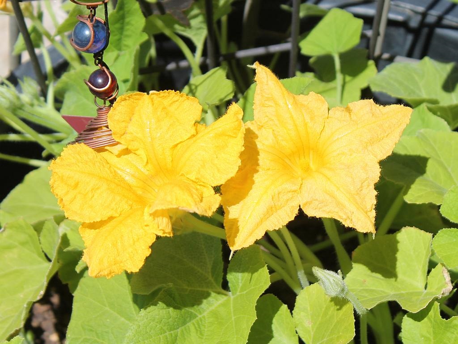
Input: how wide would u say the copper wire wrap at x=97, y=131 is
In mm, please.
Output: 29 millimeters.
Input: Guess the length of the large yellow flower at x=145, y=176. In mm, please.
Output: 119 millimeters.
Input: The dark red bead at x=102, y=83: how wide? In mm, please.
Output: 19 millimeters.
